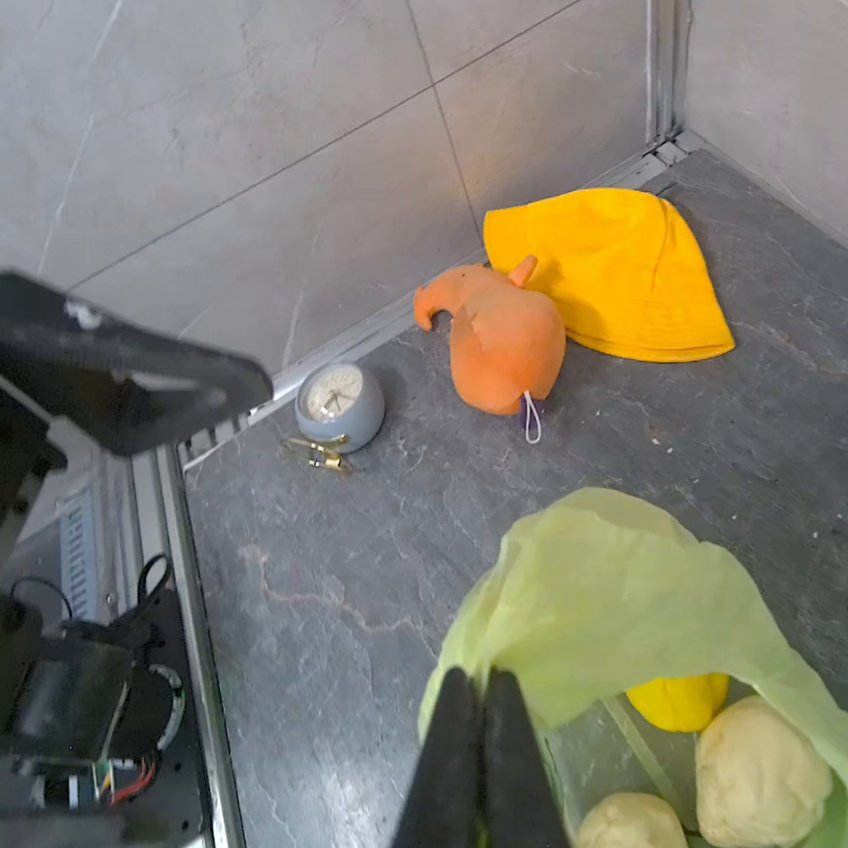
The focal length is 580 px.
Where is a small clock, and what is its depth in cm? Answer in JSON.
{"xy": [340, 396], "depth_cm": 55.8}
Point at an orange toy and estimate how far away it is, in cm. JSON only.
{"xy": [506, 321], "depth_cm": 51.0}
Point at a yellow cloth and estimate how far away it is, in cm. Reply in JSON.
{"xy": [609, 239], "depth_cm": 61.4}
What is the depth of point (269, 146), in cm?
54.1
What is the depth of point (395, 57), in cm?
54.4
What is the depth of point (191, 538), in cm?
58.1
